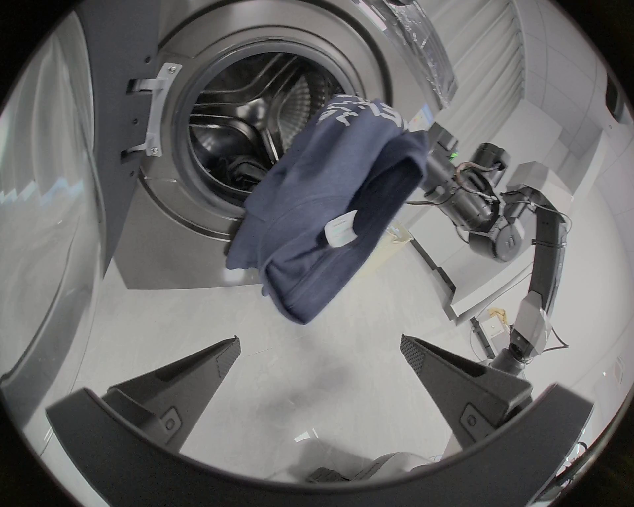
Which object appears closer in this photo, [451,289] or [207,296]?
[207,296]

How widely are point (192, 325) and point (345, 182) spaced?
51.6cm

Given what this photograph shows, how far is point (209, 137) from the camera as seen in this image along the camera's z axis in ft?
1.28

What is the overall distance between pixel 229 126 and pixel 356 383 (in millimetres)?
949

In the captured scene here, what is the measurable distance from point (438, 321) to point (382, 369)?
979 mm

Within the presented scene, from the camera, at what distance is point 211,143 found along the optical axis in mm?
410

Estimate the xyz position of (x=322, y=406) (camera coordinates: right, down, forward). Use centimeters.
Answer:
(1.5, 47.7, 41.7)

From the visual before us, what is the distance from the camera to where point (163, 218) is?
0.795 ft

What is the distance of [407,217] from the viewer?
7.144ft

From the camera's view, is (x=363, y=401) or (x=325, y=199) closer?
(x=325, y=199)

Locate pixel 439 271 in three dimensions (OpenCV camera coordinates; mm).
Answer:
(1847, 282, 2234)

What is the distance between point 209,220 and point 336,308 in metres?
0.61

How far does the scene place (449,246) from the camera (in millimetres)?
2002

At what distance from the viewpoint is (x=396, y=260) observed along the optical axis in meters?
1.53

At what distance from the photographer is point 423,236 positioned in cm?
225.1

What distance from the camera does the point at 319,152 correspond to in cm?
14.6

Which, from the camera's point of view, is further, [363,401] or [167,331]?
[363,401]

